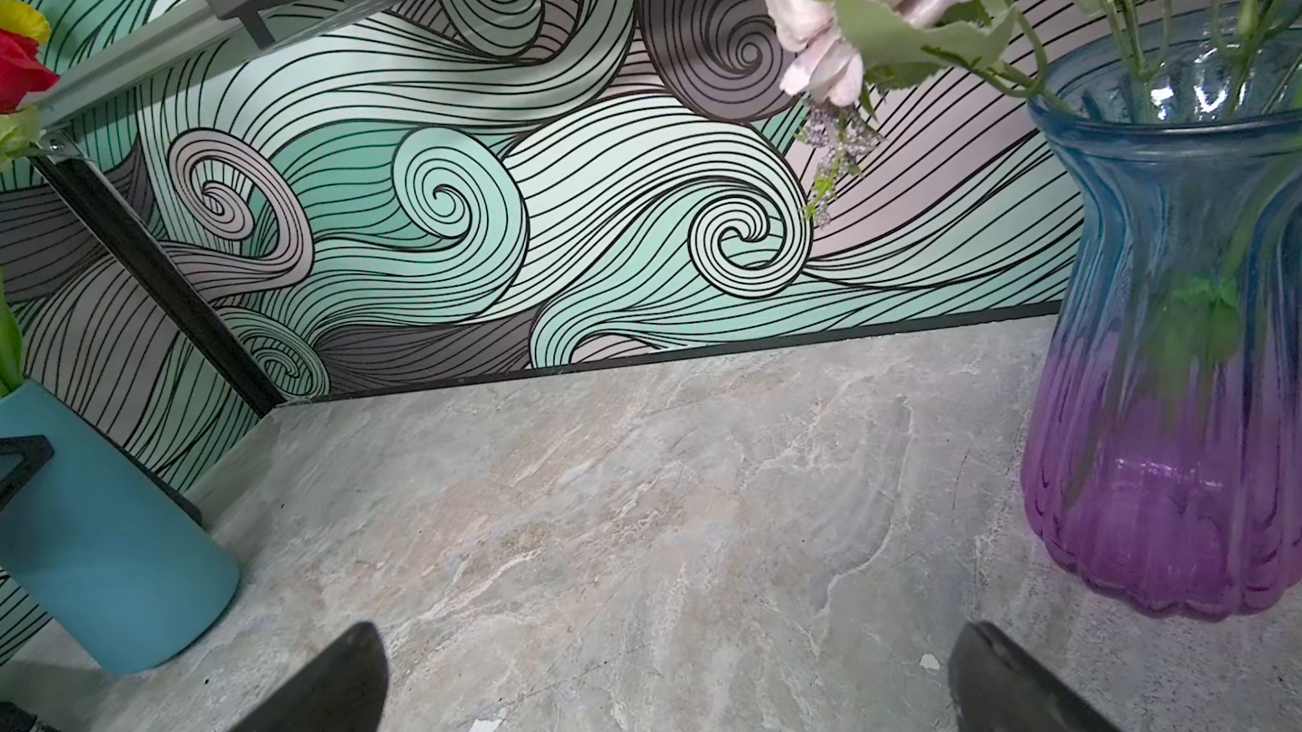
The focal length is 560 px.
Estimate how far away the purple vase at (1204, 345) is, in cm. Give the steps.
Actual span: about 20.8 cm
Endpoints: (1165, 614), (1242, 87)
Apparent span = sqrt((1242 - 1165)^2 + (614 - 87)^2) = 533 px
Depth = focal length * actual span / apparent span = 560 * 20.8 / 533 = 21.9 cm
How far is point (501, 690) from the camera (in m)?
0.346
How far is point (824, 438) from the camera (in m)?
0.419
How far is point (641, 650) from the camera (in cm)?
33.7
